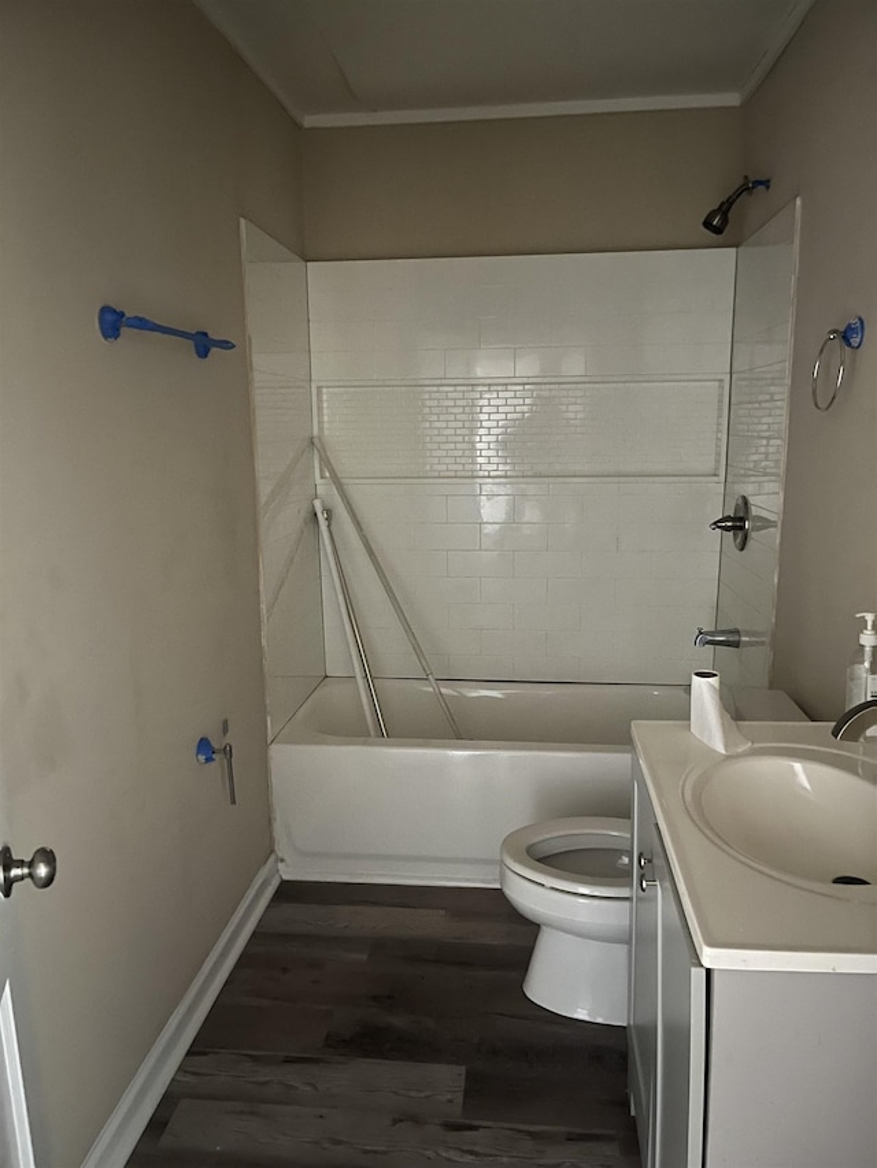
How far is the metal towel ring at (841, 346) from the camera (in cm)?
200.8
